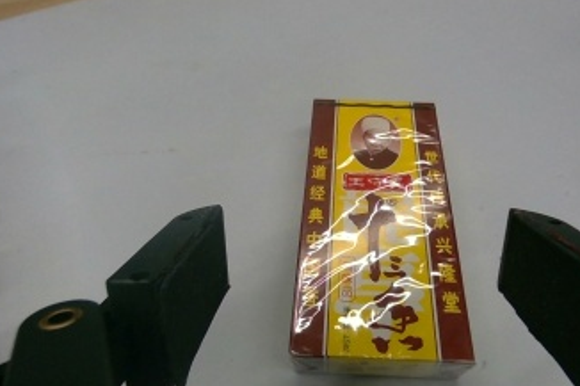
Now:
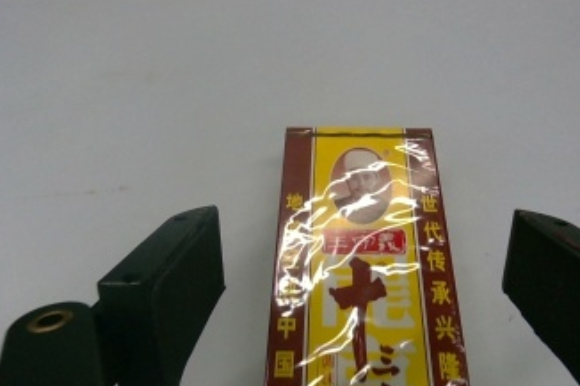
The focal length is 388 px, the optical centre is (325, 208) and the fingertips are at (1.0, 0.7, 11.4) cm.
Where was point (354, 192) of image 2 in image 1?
[370, 147]
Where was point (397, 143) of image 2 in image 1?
[405, 112]
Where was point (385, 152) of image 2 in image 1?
[395, 118]
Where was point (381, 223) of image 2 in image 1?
[392, 170]
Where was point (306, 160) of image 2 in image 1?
[330, 123]
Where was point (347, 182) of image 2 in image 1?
[364, 140]
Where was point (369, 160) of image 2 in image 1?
[382, 125]
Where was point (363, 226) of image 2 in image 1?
[377, 171]
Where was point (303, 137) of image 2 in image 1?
[327, 106]
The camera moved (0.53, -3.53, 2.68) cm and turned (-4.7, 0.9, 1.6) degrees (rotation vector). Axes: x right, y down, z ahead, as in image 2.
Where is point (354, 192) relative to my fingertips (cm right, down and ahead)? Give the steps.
Same point in image 1: (370, 147)
Lens distortion: small
Without the rotation = (370, 147) rotated by (4.7, -0.9, -1.6) degrees = (362, 113)
Parallax in y = 113 − 192 = -79 px
Pixels from centre = 113 − 208 = -95 px
Depth = (focal length × move down − pixels from centre × move ahead) / parallax = (388 × (-3.53) − (-95) × 2.68) / (-79) = (-1369.64 − (-254.6)) / (-79) = -1115.04 / (-79) = 14.1 cm
Right of the camera = (x − centre x) × depth / focal length = (354 − 325) × 14.1 / 388 = 1.1 cm
Down from the camera = (y − centre y) × depth / focal length = (192 − 208) × 14.1 / 388 = -0.6 cm
Offset = (right, down, depth) − fingertips = (1.1, -0.6, 14.1) − (1.0, 0.7, 11.4) = (0.1, -1.3, 2.7) cm
Would the fingertips close on that exact spot? no
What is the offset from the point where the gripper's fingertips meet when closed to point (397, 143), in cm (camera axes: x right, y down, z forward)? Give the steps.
Same point in image 1: (405, 112)
Lens distortion: small
Without the rotation = (405, 112) rotated by (4.7, -0.9, -1.6) degrees = (397, 76)
Parallax in y = 76 − 143 = -67 px
Pixels from centre = 76 − 208 = -132 px
Depth = (focal length × move down − pixels from centre × move ahead) / parallax = (388 × (-3.53) − (-132) × 2.68) / (-67) = (-1369.64 − (-353.76)) / (-67) = -1015.88 / (-67) = 15.2 cm
Right of the camera = (x − centre x) × depth / focal length = (397 − 325) × 15.2 / 388 = 2.8 cm
Down from the camera = (y − centre y) × depth / focal length = (143 − 208) × 15.2 / 388 = -2.5 cm
Offset = (right, down, depth) − fingertips = (2.8, -2.5, 15.2) − (1.0, 0.7, 11.4) = (1.8, -3.2, 3.8) cm
Would the fingertips close on that exact spot? no
